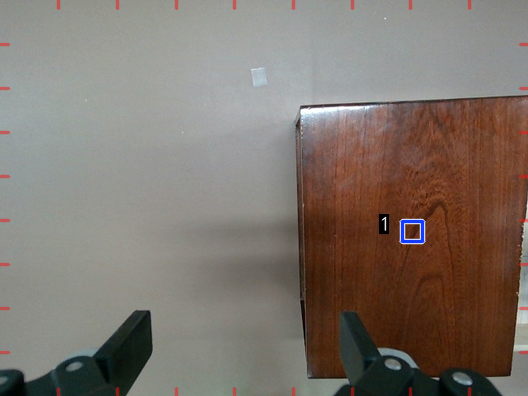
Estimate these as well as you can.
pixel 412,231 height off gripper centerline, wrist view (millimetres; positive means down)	-9
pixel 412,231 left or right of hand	right
